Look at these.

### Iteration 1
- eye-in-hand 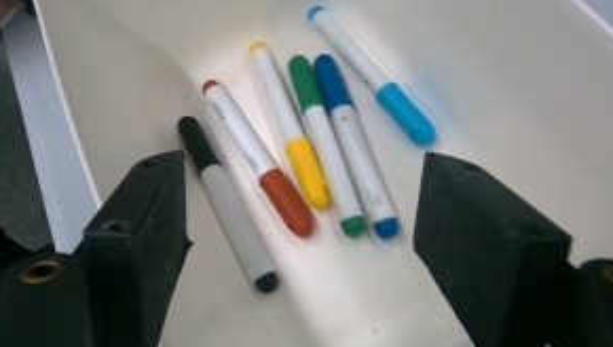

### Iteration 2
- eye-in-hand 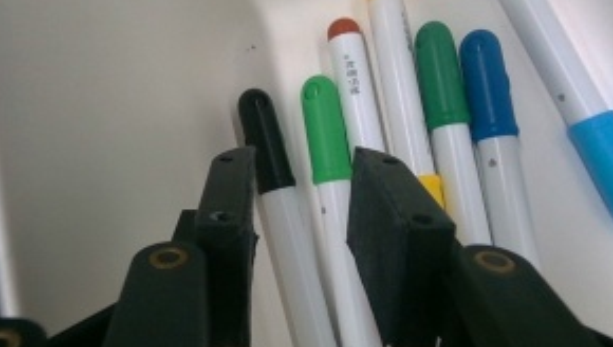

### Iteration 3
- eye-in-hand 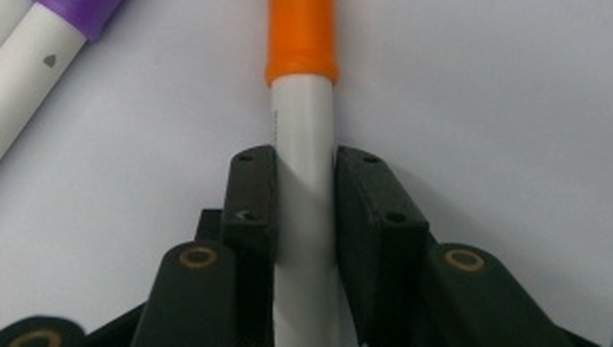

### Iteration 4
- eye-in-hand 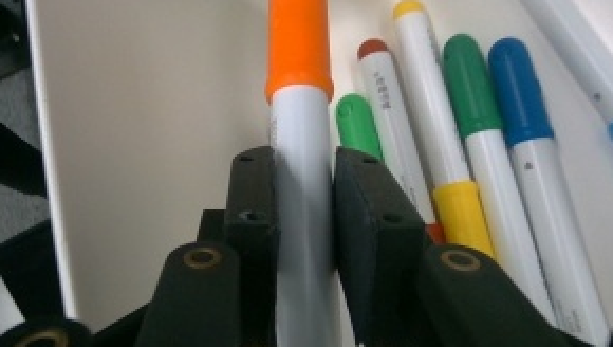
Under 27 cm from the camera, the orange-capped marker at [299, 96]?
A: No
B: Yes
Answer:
B
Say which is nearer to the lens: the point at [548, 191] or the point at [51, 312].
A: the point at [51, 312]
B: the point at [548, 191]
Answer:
B
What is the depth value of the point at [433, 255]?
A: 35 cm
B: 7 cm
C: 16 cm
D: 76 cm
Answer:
B
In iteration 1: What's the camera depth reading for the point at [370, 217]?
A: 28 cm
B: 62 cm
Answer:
A
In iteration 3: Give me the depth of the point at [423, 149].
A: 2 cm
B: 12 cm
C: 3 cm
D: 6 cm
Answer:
B
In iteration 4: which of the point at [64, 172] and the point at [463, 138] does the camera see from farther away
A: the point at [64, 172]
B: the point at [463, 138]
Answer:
B
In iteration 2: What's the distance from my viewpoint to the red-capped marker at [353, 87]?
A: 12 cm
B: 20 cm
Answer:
B
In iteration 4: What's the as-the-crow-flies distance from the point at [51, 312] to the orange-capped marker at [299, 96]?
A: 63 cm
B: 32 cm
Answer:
B
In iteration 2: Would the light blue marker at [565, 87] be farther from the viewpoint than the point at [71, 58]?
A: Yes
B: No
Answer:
A
